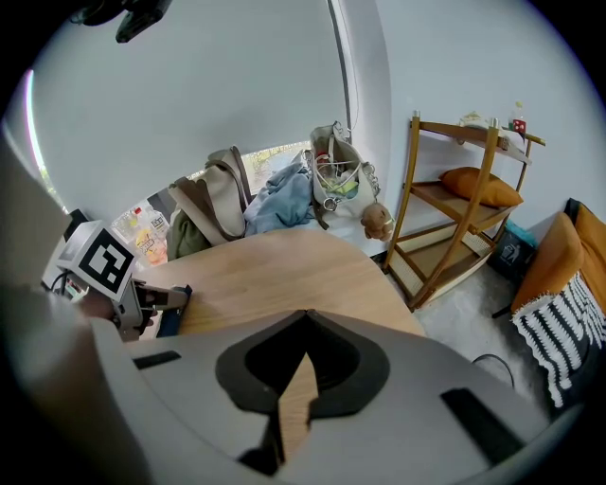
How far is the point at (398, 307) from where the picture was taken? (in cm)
Roughly 16.5 cm.

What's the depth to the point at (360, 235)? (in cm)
About 57.2 cm from the camera.

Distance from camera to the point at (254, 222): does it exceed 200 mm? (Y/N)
Y

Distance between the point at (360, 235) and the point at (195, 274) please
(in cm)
Straight line: 56.8 cm.

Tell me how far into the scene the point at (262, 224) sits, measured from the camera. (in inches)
13.9 in from the camera.

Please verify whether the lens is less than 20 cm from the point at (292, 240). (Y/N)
N

